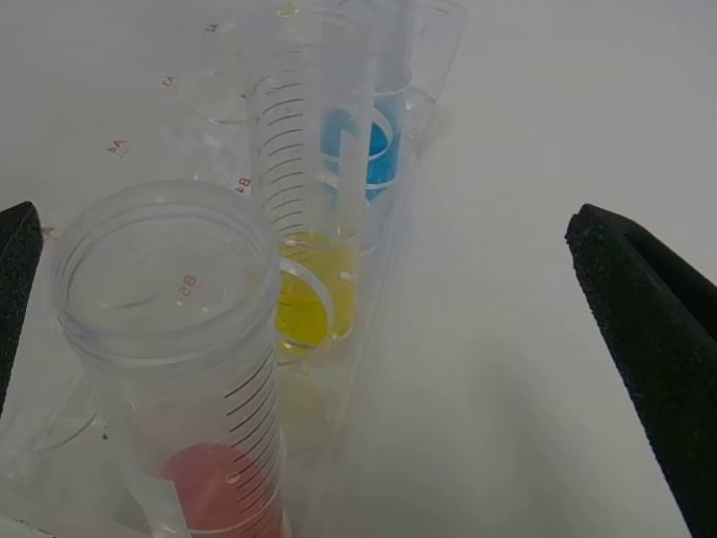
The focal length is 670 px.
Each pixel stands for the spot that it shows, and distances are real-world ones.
Euclidean distance the point at x=42, y=314 to the point at x=279, y=455:
9 centimeters.
further back: the point at x=541, y=69 or the point at x=404, y=387:
The point at x=541, y=69.
real distance the point at x=541, y=69 to the point at x=609, y=459:
25 centimeters.
the point at x=675, y=25/the point at x=42, y=314 closer to camera:
The point at x=42, y=314.
